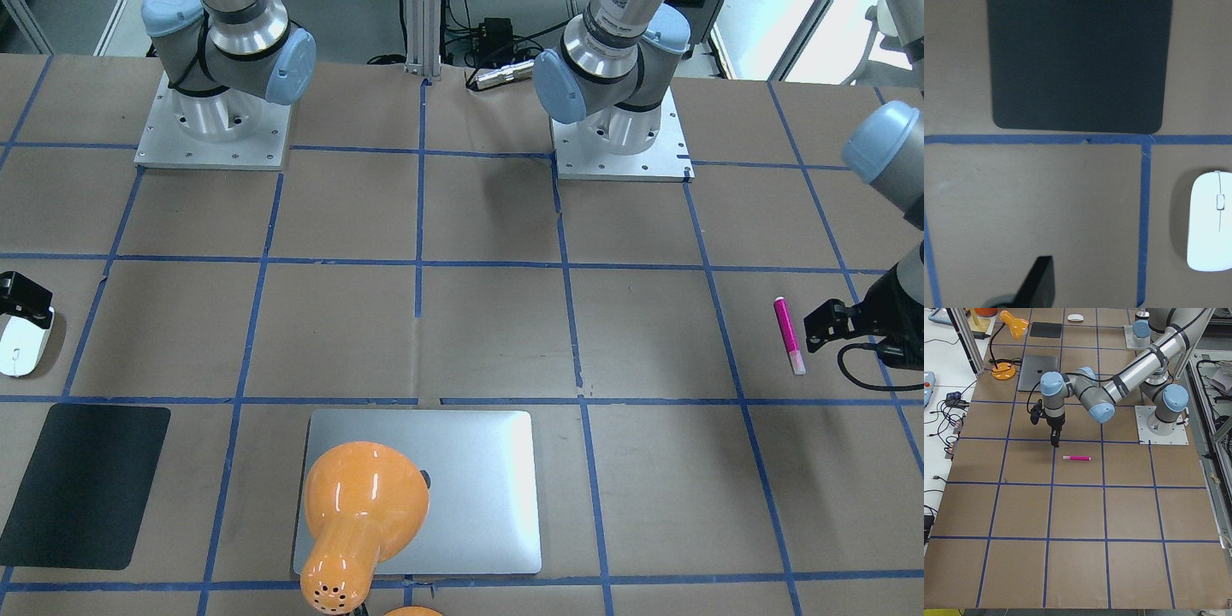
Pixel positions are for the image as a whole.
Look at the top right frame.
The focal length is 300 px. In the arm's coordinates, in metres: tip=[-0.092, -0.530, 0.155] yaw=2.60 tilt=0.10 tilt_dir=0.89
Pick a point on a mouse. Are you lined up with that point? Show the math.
Mouse: pixel (1219, 221)
Going straight down, the gripper lands at: (1134, 179)
Gap right in the image ≈ 0.084 m
Gap up in the image ≈ -0.041 m
Image right, in the arm's axes = (cos(yaw), sin(yaw)) = (cos(2.60), sin(2.60)) = (-0.857, 0.516)
Image up, in the arm's axes = (-sin(yaw), cos(yaw)) = (-0.516, -0.857)
Move = gap right · image right + gap up · image up = 0.084 · (-0.857, 0.516) + (-0.041) · (-0.516, -0.857) = (-0.051, 0.078) m
New position = tip + move = (-0.092, -0.530) + (-0.051, 0.078) = (-0.143, -0.452) m
Length of the move = √((-0.051)² + 0.078²) = 0.093 m
Lined up (within 0.02 m)? 0.093 ≥ 0.02, so no
